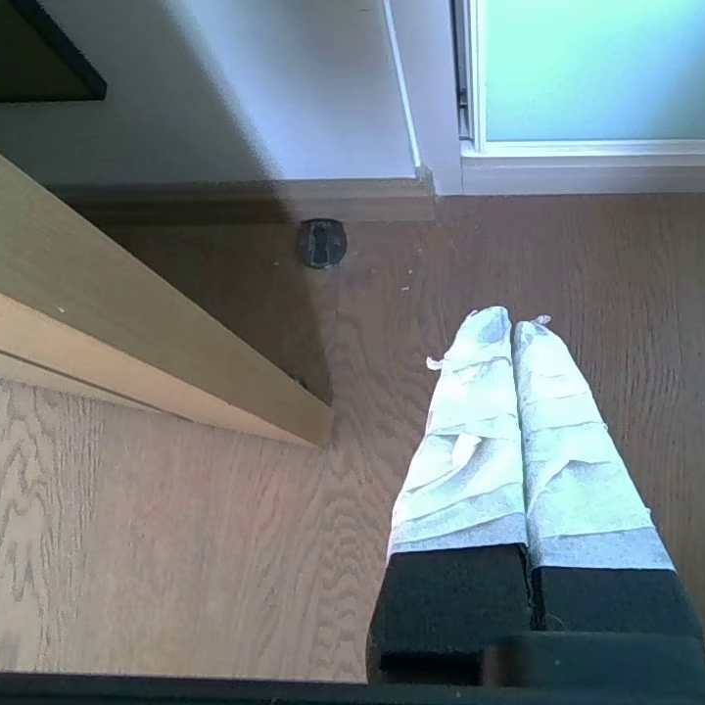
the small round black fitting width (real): 2.4 inches
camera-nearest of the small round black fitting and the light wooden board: the light wooden board
